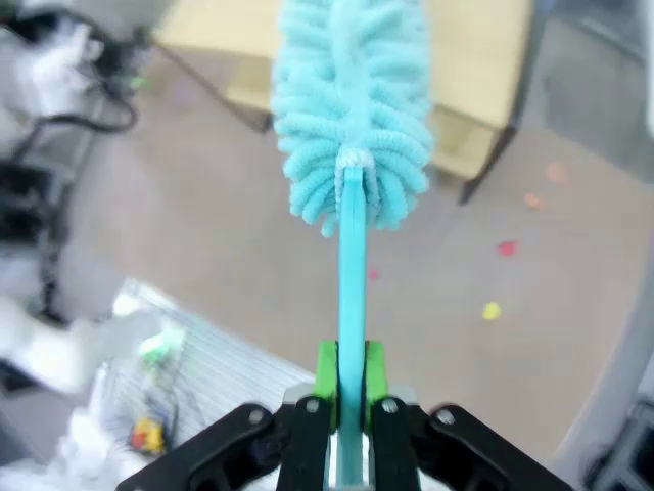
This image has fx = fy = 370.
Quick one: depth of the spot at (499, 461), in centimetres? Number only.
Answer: 7.9
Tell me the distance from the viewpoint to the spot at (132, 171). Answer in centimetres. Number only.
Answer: 76.4
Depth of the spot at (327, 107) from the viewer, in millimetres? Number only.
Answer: 127
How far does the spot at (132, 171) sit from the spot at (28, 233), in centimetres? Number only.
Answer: 166.2
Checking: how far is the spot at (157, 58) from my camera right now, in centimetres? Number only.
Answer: 76.5
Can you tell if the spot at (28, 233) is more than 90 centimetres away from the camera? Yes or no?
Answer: yes
